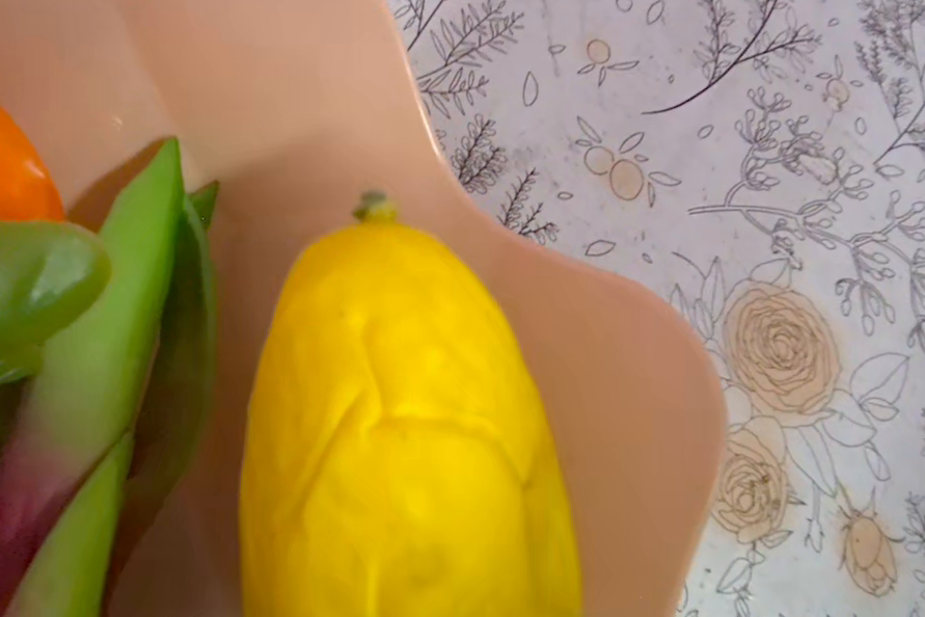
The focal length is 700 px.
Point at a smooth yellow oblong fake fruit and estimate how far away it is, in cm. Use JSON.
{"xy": [414, 590], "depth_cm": 7.3}
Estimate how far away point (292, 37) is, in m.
0.129
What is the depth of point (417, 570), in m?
0.073
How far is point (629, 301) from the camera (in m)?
0.121
